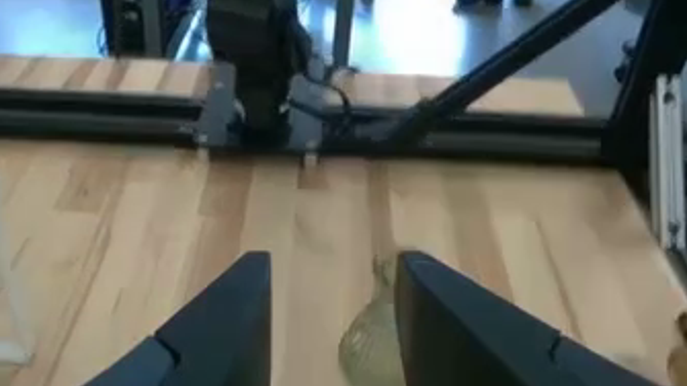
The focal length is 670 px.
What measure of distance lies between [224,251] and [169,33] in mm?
1733

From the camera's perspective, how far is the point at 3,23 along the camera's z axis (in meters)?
2.791

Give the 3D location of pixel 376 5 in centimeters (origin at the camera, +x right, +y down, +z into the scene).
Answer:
(15.2, -90.8, 321.4)

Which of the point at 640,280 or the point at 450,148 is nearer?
the point at 640,280

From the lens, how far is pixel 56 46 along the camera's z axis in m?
2.661

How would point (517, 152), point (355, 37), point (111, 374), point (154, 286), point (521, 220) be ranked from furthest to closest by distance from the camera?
point (355, 37), point (517, 152), point (521, 220), point (154, 286), point (111, 374)

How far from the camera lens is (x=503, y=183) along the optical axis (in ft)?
2.276

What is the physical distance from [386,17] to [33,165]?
2.623m

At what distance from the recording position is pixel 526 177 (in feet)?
2.318

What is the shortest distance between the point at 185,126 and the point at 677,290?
49.0cm

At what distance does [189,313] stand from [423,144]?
64.5cm

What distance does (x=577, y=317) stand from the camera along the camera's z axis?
556 millimetres

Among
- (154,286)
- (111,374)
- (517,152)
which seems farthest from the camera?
(517,152)

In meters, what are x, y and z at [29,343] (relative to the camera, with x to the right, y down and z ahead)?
(-0.233, 0.112, 0.475)

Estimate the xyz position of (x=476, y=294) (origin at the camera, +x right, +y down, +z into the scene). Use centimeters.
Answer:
(1.7, 1.3, 9.1)

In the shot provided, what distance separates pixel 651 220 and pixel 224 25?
0.443m

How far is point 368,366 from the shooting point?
1.593ft

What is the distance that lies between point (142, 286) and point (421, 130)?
332mm

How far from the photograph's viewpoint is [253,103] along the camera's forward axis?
0.669 m

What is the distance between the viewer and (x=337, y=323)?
53.2cm

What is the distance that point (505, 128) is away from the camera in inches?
29.63

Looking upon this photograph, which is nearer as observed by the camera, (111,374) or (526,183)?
(111,374)

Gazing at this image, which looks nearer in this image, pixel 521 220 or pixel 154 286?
pixel 154 286
